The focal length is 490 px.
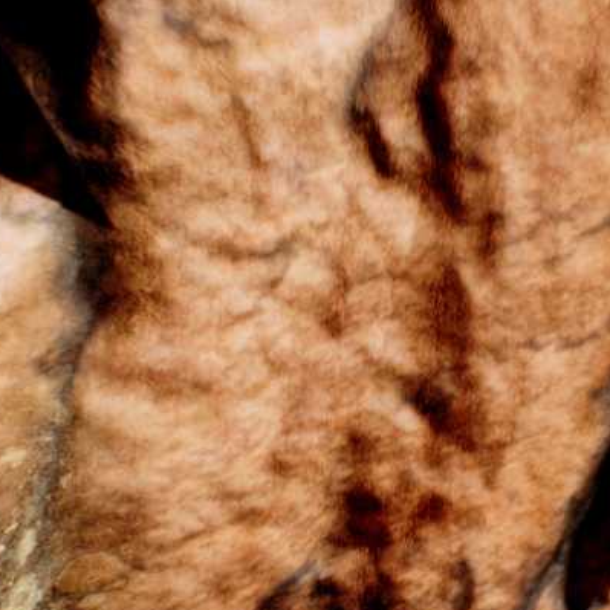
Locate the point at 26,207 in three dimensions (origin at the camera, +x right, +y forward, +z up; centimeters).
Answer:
(-113, 218, 41)

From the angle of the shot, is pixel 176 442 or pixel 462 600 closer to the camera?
pixel 176 442

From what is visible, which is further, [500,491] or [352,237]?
[500,491]

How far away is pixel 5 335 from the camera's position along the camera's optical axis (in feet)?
6.52

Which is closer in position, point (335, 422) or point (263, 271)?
point (263, 271)

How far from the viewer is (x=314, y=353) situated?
2.92 meters

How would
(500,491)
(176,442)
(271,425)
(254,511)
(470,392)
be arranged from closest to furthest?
(176,442)
(271,425)
(254,511)
(470,392)
(500,491)

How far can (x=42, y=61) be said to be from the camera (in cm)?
198

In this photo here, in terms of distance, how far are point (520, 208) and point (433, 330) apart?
3.19ft

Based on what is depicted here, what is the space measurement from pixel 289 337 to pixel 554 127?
81.8 inches

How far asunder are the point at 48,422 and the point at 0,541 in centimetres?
54

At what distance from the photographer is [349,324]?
295cm

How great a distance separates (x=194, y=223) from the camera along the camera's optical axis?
2381mm

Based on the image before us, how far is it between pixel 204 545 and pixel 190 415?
38.2 inches

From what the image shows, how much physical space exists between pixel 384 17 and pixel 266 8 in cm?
61

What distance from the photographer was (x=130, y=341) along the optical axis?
8.17 feet

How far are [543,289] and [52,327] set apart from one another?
2.89 meters

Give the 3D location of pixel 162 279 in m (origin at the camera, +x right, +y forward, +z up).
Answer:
(-0.65, 2.42, 0.13)

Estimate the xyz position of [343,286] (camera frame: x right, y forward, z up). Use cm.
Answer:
(24, 284, 11)

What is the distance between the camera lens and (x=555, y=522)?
159 inches

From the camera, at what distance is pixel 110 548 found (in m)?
2.95

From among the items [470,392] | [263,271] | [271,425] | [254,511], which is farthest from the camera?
[470,392]

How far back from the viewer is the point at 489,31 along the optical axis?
2.58 meters
